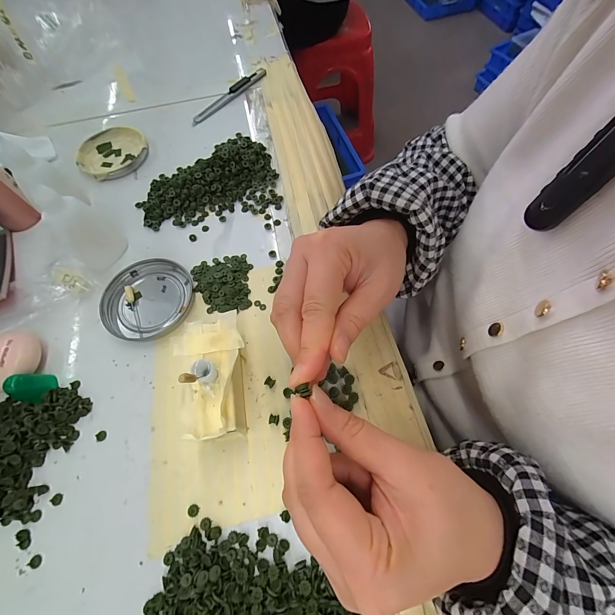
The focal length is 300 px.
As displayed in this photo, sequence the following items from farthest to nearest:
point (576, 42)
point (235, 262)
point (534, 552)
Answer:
point (235, 262), point (576, 42), point (534, 552)

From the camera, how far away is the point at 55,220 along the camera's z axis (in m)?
0.245

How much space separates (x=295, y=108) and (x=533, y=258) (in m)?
0.325

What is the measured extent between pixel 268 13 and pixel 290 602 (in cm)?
74.0

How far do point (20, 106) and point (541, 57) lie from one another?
60.5cm

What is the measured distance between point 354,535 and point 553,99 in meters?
0.264

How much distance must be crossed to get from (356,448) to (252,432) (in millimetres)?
104

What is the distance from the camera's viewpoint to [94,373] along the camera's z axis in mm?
250

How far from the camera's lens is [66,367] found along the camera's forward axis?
255 mm

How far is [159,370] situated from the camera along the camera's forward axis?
24.8 centimetres

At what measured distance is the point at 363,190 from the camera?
0.727 feet

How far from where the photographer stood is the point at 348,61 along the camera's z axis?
43.81 inches

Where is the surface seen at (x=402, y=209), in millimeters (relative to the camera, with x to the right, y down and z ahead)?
(67, -69, 213)

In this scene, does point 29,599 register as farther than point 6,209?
No

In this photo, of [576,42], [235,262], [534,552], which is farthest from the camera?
[235,262]

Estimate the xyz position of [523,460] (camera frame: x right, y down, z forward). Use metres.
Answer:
(0.118, 0.084, 0.166)

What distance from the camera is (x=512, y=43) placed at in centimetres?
141.3

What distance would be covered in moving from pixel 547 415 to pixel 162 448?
255mm

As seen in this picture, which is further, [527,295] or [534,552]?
[527,295]

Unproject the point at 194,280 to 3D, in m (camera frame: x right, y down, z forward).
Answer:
(-0.105, -0.025, 0.283)

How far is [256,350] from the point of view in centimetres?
25.1

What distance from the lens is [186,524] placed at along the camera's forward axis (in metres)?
0.200

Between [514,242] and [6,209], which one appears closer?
[514,242]
